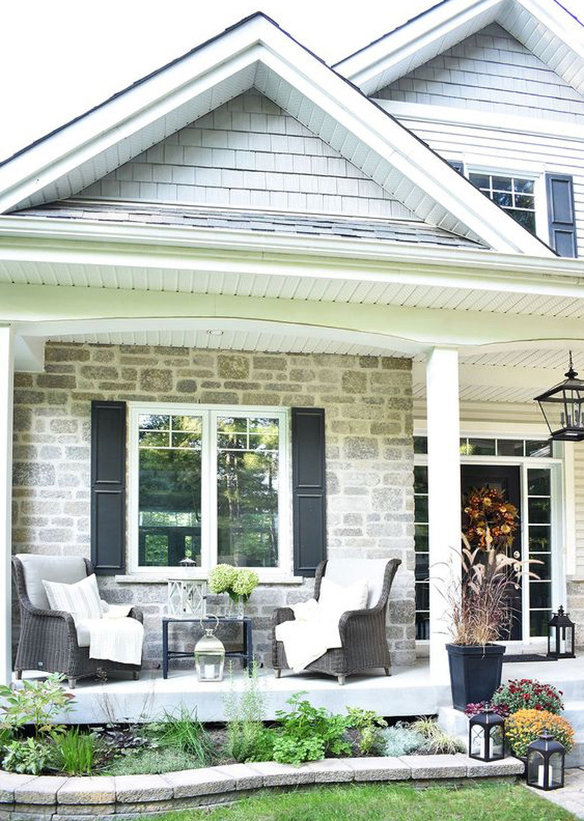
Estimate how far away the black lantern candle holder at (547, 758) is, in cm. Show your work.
Edges: (546, 732), (544, 790)
Actual size ≈ 33.8 cm
Size in pixels = √((546 − 544)² + (790 − 732)²) = 58 px
Focal length ≈ 960 px
Depth = focal length × actual size / size in pixels = 960 × 33.8 / 58 = 559.4 cm
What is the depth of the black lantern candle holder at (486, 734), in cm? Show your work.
Edges: (486, 706), (486, 762)
Actual size ≈ 33.9 cm
Size in pixels = 762 − 706 = 56 px
Depth = focal length × actual size / size in pixels = 960 × 33.9 / 56 = 581.1 cm
